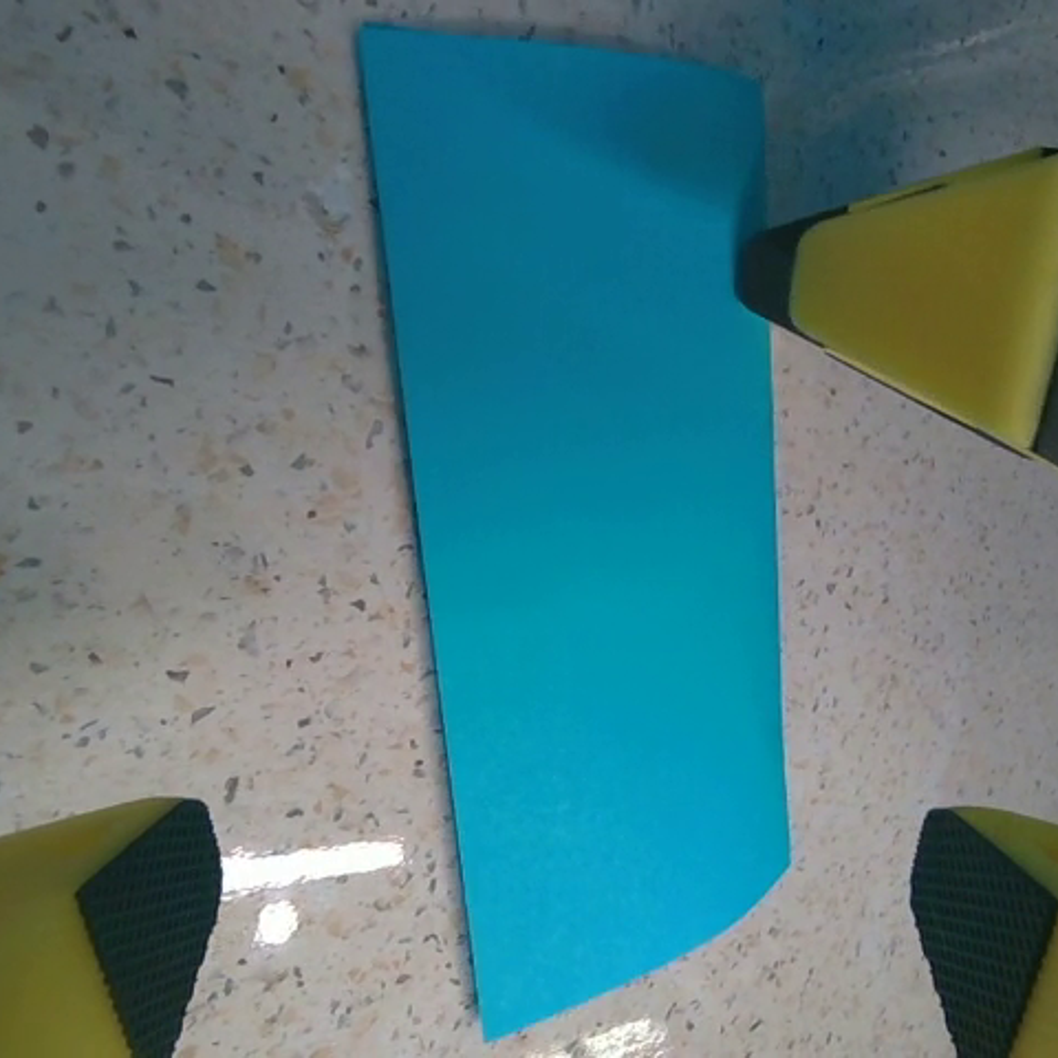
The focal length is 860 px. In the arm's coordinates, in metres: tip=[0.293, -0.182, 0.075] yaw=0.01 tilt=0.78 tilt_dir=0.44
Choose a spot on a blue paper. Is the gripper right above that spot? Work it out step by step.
Blue paper: pixel (569, 188)
Spot straight below the gripper: (300, 683)
Gap right in the image ≈ 0.055 m
Gap up in the image ≈ 0.083 m
Image right, in the arm's axes = (cos(yaw), sin(yaw)) = (cos(0.01), sin(0.01)) = (1.000, 0.010)
Image up, in the arm's axes = (-sin(yaw), cos(yaw)) = (-0.010, 1.000)
Move = gap right × image right + gap up × image up = 0.055 × (1.000, 0.010) + 0.083 × (-0.010, 1.000) = (0.054, 0.084) m
Goal = tip + move = (0.293, -0.182) + (0.054, 0.084) = (0.347, -0.098) m
Distance to move = √(0.054² + 0.084²) = 0.100 m
Lined up (within 0.02 m)? 0.100 ≥ 0.02, so no
